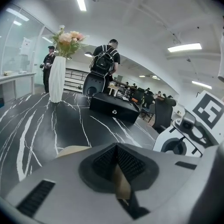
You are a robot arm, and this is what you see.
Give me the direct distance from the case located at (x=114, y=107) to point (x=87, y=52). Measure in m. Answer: ~4.553 metres.
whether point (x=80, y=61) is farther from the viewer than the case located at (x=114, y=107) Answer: Yep.
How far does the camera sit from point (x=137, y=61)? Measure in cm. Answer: ~247.8 centimetres.
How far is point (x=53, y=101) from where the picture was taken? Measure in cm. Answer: ~26.2 centimetres.
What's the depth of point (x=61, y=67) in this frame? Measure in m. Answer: ~0.211 metres.
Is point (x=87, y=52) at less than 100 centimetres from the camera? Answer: Nope.
